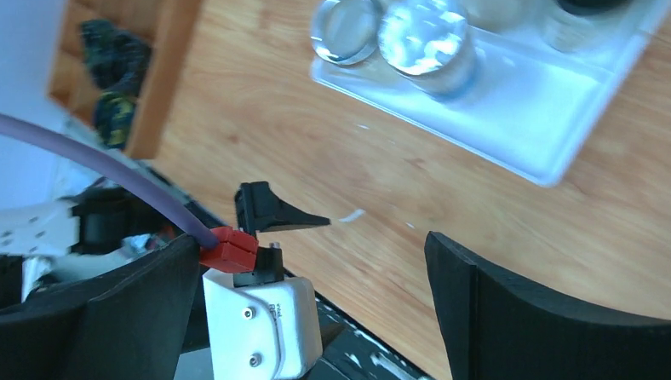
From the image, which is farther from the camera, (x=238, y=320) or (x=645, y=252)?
(x=645, y=252)

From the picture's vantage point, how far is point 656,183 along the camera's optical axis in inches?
11.94

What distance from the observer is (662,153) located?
0.985 feet

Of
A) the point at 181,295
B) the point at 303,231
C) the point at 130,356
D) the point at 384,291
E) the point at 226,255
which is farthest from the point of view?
the point at 303,231

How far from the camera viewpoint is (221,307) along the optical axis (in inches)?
5.99

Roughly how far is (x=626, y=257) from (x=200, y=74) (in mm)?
552

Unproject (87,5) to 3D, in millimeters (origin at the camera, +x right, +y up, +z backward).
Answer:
(-413, 307, -598)

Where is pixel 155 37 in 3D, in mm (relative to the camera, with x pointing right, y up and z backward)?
(-268, 226, -537)

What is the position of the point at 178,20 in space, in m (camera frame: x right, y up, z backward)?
(-0.220, 0.238, -0.506)

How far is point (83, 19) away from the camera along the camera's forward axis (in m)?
0.60

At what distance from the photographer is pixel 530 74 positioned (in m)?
0.34

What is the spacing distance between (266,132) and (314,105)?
80mm

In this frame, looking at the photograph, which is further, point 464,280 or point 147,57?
point 147,57

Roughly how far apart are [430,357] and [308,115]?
315 millimetres

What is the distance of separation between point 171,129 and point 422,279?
0.44 metres

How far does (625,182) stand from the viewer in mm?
313

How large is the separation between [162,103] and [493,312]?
0.58 metres

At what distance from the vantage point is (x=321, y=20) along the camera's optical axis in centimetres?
31.7

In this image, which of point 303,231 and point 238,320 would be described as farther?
point 303,231

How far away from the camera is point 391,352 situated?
0.43 meters

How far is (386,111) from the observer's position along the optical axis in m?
0.41

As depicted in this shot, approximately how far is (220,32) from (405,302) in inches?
17.12

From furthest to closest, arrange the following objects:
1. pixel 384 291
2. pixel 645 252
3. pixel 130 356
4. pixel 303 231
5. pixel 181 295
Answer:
pixel 303 231 → pixel 384 291 → pixel 645 252 → pixel 181 295 → pixel 130 356
